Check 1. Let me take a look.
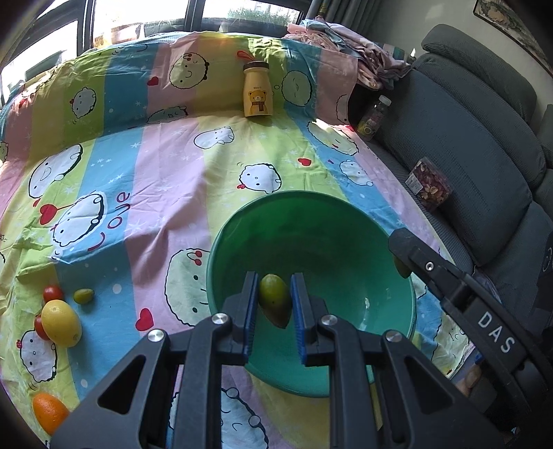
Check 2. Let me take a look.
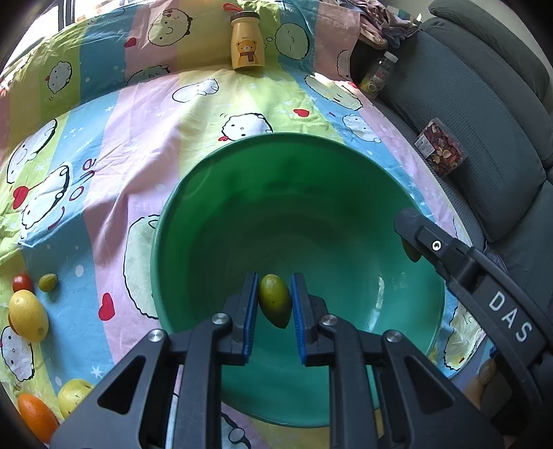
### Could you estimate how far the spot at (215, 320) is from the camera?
3.0 inches

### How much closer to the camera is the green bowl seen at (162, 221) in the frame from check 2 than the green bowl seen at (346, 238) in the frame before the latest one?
6.1 inches

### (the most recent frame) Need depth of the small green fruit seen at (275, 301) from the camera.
4.3 inches

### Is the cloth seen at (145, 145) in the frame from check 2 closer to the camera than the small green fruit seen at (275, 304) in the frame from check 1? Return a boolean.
False

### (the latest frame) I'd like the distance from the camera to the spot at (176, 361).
2.4 inches

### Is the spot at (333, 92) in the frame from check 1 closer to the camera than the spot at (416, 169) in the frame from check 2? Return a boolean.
False

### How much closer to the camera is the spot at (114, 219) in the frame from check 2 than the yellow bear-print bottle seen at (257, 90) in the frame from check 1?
10.0 inches

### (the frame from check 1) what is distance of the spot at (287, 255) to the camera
10.4 inches

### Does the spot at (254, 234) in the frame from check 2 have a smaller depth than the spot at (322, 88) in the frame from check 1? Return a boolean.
True

